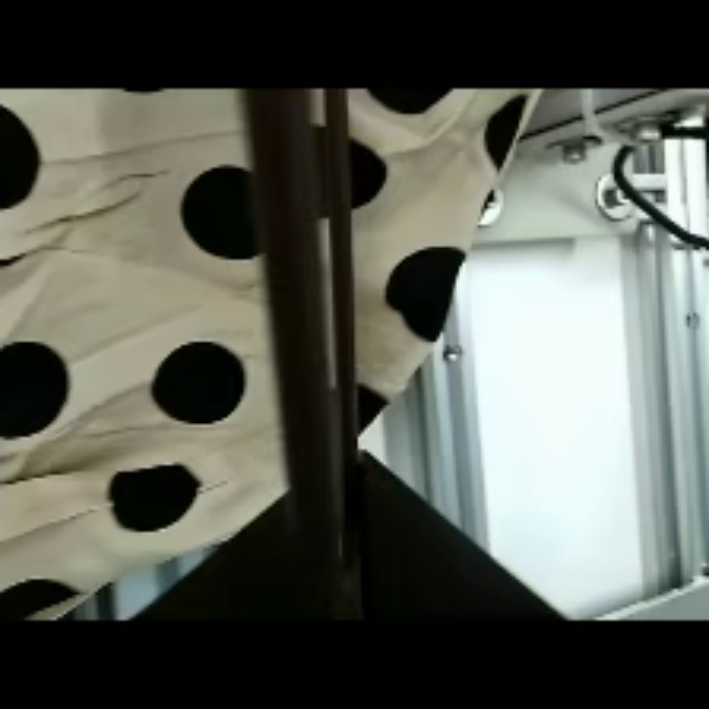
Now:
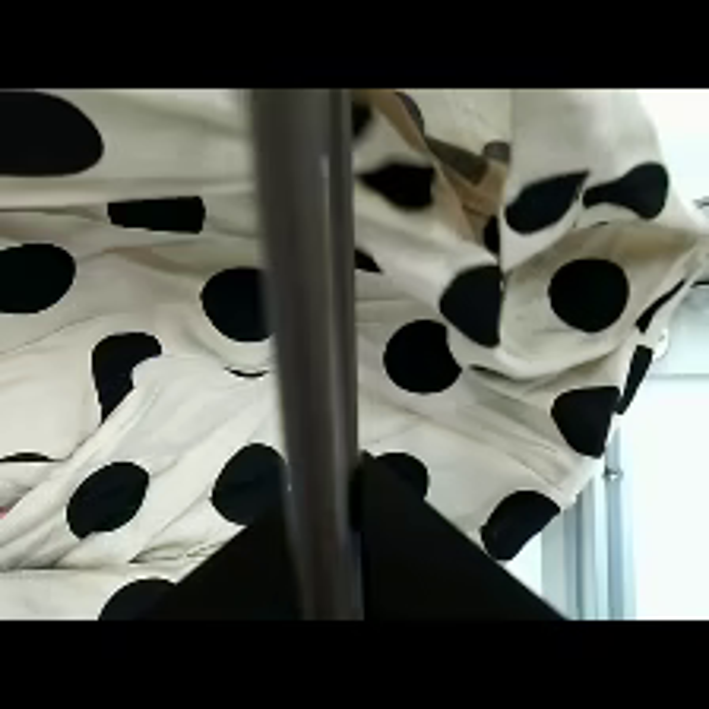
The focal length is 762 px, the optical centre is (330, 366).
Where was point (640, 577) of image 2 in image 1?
[487, 452]
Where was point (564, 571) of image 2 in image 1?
[410, 454]
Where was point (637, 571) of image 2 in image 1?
[483, 446]
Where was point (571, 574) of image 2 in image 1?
[416, 457]
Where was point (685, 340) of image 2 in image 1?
[518, 203]
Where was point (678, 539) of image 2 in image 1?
[523, 410]
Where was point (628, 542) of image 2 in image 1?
[473, 418]
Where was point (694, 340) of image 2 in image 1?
[530, 199]
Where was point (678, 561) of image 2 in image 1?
[523, 432]
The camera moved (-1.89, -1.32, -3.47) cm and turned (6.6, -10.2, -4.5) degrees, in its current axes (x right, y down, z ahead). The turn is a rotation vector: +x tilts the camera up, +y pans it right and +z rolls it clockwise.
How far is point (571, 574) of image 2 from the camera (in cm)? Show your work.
In image 1: (416, 457)
Lens distortion: small
With the camera's turn undone = (416, 457) rotated by (-6.6, 10.2, 4.5) degrees = (550, 565)
Parallax in x = 550 - 571 = -21 px
Pixels from centre = 550 - 330 = 220 px
Depth = (focal length * move right - pixels from centre * move ahead) / parallax = (762 * (-1.89) - 220 * (-3.47)) / (-21) = (-1440.18 - (-763.4)) / (-21) = -676.78 / (-21) = 32.2 cm
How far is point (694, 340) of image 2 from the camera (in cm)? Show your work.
In image 1: (530, 199)
Lens distortion: small
With the camera's turn undone = (530, 199) rotated by (-6.6, 10.2, 4.5) degrees = (689, 304)
Parallax in y = 304 - 340 = -36 px
Pixels from centre = 304 - 366 = -62 px
Depth = (focal length * move down - pixels from centre * move ahead) / parallax = (762 * (-1.32) - (-62) * (-3.47)) / (-36) = (-1005.84 - 215.14) / (-36) = -1220.98 / (-36) = 33.9 cm
